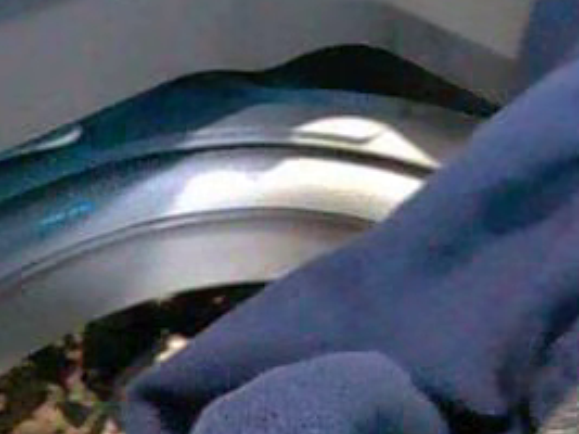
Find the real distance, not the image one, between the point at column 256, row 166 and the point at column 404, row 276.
approx 25.6 cm
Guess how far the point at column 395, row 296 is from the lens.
I'd estimate 20.2 cm.
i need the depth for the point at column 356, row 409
About 11.5 cm.
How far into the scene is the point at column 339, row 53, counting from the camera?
42.8 cm, roughly.
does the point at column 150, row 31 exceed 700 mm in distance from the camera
no
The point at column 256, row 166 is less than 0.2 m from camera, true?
no
